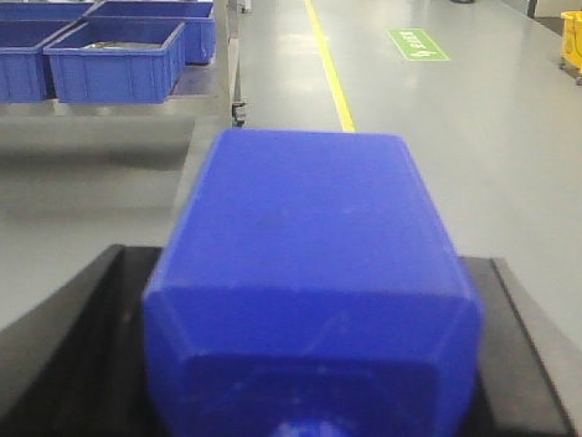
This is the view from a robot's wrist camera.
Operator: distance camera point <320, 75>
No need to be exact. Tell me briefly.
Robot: Point <320, 75> has a depth from the camera of 329 centimetres.
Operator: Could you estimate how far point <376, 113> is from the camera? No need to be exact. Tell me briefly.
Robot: The depth of point <376, 113> is 284 centimetres.
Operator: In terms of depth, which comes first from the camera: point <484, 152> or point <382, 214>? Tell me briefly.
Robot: The nearer to the camera, of point <484, 152> and point <382, 214>, is point <382, 214>.
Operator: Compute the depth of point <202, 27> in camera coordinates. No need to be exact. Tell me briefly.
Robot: The depth of point <202, 27> is 215 centimetres.
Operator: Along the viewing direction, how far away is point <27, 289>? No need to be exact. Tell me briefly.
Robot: Point <27, 289> lies at roughly 172 centimetres from the camera.
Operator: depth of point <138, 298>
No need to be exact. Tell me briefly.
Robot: Point <138, 298> appears at a camera distance of 10 centimetres.
